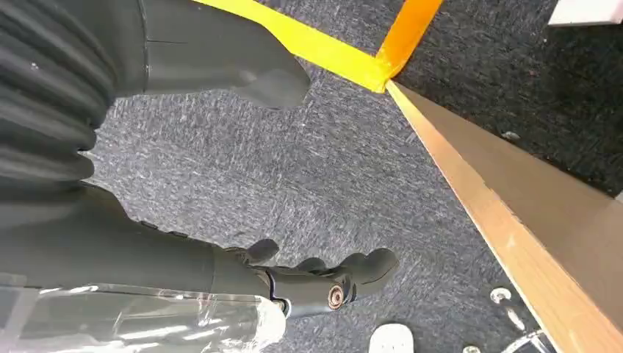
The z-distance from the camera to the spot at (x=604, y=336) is 75 mm.
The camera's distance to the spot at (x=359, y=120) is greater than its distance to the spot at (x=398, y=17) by 94 mm.
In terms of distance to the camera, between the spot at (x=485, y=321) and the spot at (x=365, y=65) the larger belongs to the spot at (x=485, y=321).
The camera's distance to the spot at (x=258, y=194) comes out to 820 mm.
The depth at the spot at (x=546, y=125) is 643 mm.
